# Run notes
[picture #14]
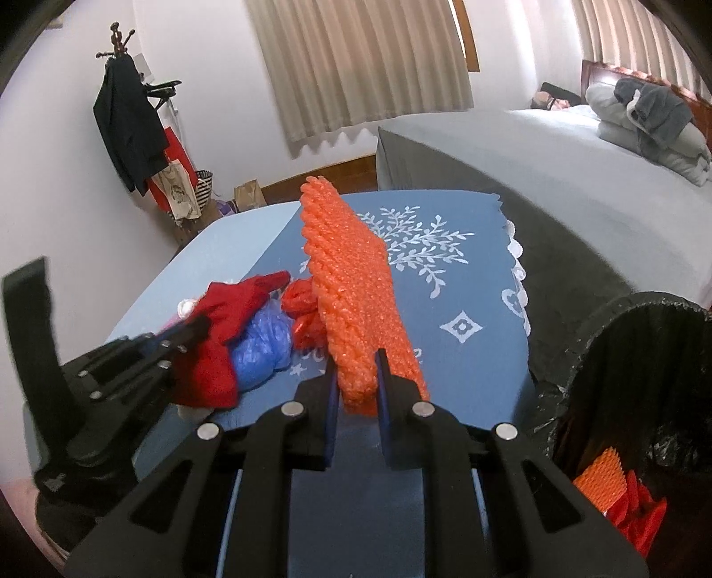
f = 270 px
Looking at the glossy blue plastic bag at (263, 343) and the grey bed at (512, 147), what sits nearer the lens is the glossy blue plastic bag.
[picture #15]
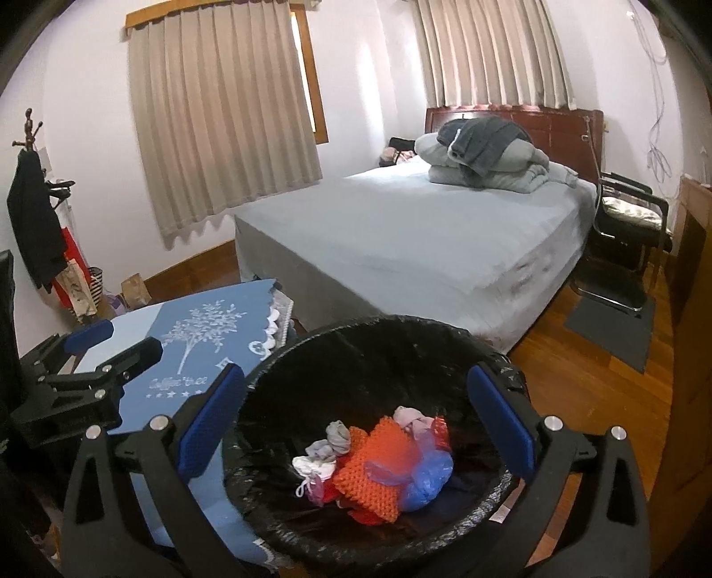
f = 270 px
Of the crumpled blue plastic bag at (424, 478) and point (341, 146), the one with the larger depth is point (341, 146).
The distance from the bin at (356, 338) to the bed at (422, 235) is 19 in.
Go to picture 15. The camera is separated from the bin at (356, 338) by 15 in.
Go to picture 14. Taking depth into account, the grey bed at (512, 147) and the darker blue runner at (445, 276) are 28 in apart.
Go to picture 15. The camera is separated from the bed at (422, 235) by 31 in.
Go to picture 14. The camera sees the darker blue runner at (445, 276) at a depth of 10 in.
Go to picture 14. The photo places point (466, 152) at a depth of 28 in.
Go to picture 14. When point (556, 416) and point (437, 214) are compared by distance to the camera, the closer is point (556, 416).
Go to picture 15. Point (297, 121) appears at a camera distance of 80 in.
